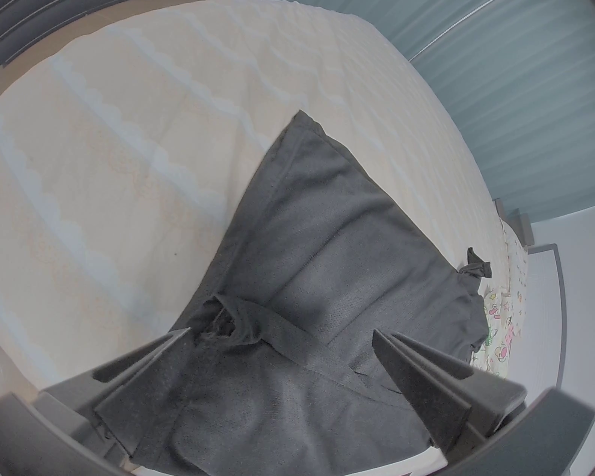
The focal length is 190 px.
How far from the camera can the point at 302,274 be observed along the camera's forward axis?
13.6 centimetres

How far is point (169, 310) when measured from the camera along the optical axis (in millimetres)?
97

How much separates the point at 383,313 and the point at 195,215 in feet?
0.590

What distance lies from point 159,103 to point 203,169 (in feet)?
0.249

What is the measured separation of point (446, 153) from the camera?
465mm

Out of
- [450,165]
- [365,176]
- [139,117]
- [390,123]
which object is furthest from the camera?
[450,165]

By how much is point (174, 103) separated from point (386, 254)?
0.241 metres

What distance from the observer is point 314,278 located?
14.1cm

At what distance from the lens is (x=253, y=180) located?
0.133 metres

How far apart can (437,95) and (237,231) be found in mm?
1592

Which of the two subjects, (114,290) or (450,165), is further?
(450,165)

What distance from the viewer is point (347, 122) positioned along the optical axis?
22.8 centimetres

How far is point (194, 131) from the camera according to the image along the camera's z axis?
129 mm

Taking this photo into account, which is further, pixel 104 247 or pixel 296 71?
pixel 296 71

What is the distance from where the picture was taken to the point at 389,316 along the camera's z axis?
0.572 feet

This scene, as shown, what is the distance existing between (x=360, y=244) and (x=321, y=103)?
178mm

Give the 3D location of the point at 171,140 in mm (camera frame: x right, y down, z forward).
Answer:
(-92, -73, 118)

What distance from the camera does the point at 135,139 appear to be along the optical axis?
10.3cm

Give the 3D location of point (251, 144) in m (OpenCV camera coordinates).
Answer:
(-0.037, -0.079, 0.152)

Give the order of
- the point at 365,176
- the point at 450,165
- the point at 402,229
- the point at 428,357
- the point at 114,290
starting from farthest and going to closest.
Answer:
1. the point at 450,165
2. the point at 402,229
3. the point at 365,176
4. the point at 114,290
5. the point at 428,357

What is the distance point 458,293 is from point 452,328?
0.213ft

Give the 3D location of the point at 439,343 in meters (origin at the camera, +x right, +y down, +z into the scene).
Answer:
(0.209, 0.151, 0.229)

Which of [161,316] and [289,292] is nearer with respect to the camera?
[161,316]
